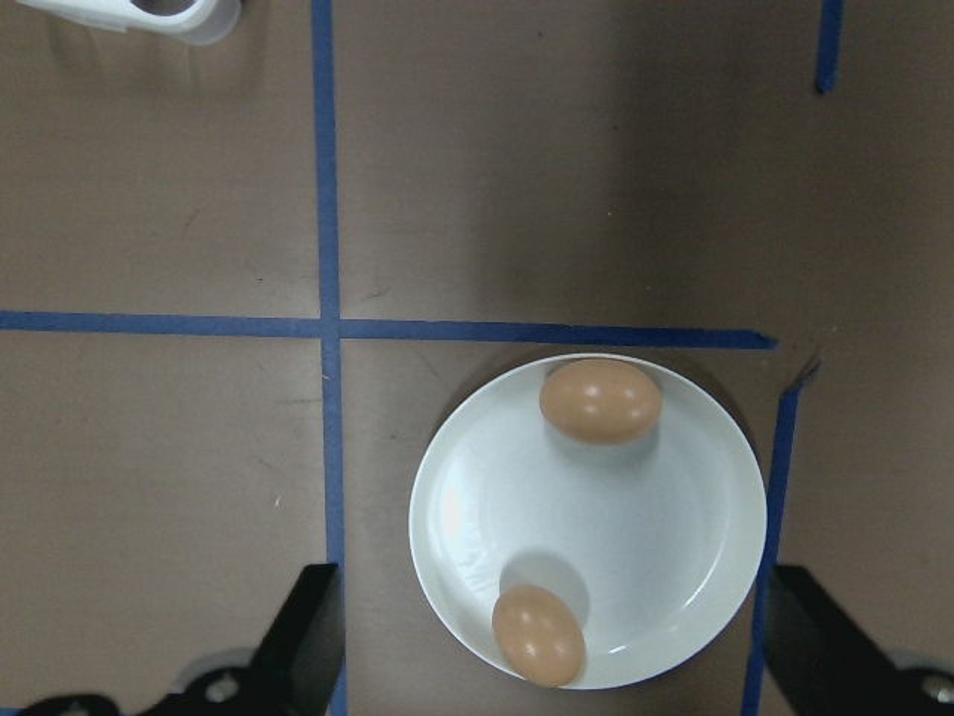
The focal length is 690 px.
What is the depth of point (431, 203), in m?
0.340
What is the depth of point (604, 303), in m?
0.350
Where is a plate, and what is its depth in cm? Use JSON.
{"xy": [644, 530], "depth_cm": 36.9}
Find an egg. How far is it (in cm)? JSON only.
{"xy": [538, 634], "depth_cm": 34.6}
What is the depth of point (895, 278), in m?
0.346
